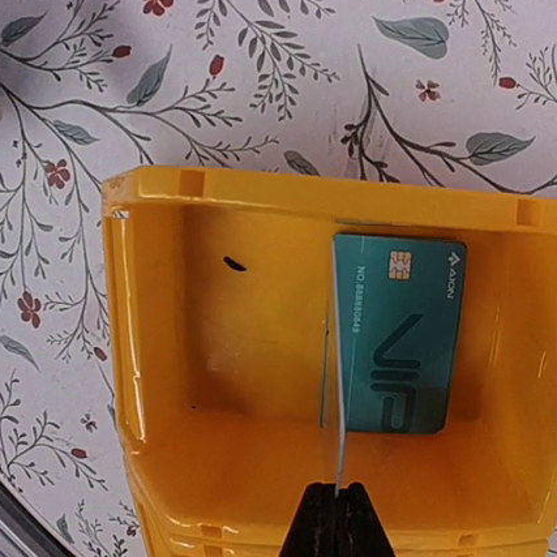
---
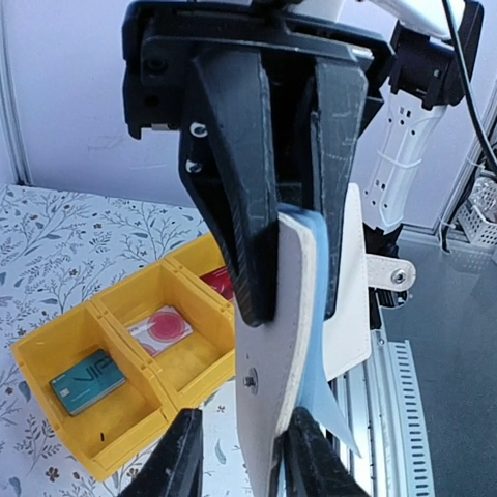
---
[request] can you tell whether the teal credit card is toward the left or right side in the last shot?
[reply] Left
